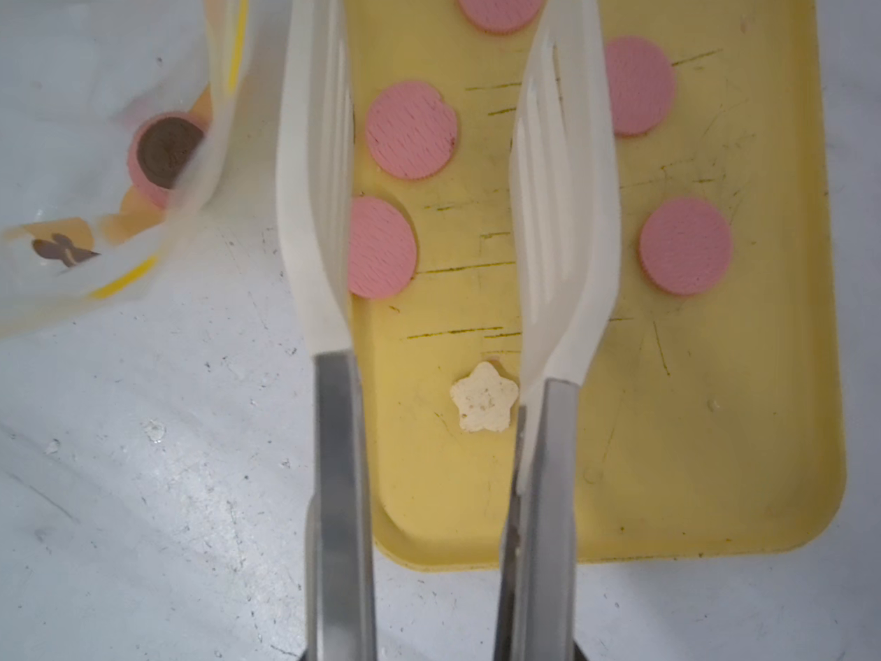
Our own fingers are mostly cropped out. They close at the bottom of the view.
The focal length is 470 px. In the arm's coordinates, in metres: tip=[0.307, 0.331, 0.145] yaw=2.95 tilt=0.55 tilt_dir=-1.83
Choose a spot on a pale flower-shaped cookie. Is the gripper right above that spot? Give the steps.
Pale flower-shaped cookie: pixel (485, 396)
Going straight down, the gripper lands at: (432, 530)
Offset right in the picture ~ 0.022 m
Offset up in the picture ~ 0.057 m
Picture right, in the arm's axes = (cos(yaw), sin(yaw)) = (cos(2.95), sin(2.95)) = (-0.982, 0.190)
Picture up, in the arm's axes = (-sin(yaw), cos(yaw)) = (-0.190, -0.982)
Move = offset right * picture right + offset up * picture up = 0.022 * (-0.982, 0.190) + 0.057 * (-0.190, -0.982) = (-0.032, -0.052) m
Target = tip + move = (0.307, 0.331) + (-0.032, -0.052) = (0.275, 0.279) m
Length of the move = sqrt((-0.032)**2 + (-0.052)**2) = 0.061 m
Lined up (within 0.02 m)? 0.061 >= 0.02, so no
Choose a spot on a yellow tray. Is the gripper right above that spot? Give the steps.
Yellow tray: pixel (709, 436)
Going straight down, the gripper lands at: (432, 530)
Offset right in the picture ~ 0.129 m
Offset up in the picture ~ 0.041 m
Picture right, in the arm's axes = (cos(yaw), sin(yaw)) = (cos(2.95), sin(2.95)) = (-0.982, 0.190)
Picture up, in the arm's axes = (-sin(yaw), cos(yaw)) = (-0.190, -0.982)
Move = offset right * picture right + offset up * picture up = 0.129 * (-0.982, 0.190) + 0.041 * (-0.190, -0.982) = (-0.134, -0.016) m
Target = tip + move = (0.307, 0.331) + (-0.134, -0.016) = (0.173, 0.315) m
Length of the move = sqrt((-0.134)**2 + (-0.016)**2) = 0.135 m
Lined up (within 0.02 m)? 0.135 >= 0.02, so no
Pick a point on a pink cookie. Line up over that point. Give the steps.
Pink cookie: pixel (411, 119)
Going straight down, the gripper lands at: (432, 530)
Offset right in the picture ~ -0.013 m
Offset up in the picture ~ 0.176 m
Picture right, in the arm's axes = (cos(yaw), sin(yaw)) = (cos(2.95), sin(2.95)) = (-0.982, 0.190)
Picture up, in the arm's axes = (-sin(yaw), cos(yaw)) = (-0.190, -0.982)
Move = offset right * picture right + offset up * picture up = -0.013 * (-0.982, 0.190) + 0.176 * (-0.190, -0.982) = (-0.021, -0.175) m
Target = tip + move = (0.307, 0.331) + (-0.021, -0.175) = (0.286, 0.156) m
Length of the move = sqrt((-0.021)**2 + (-0.175)**2) = 0.176 m
Lined up before the move (within 0.02 m)? 0.176 >= 0.02, so no
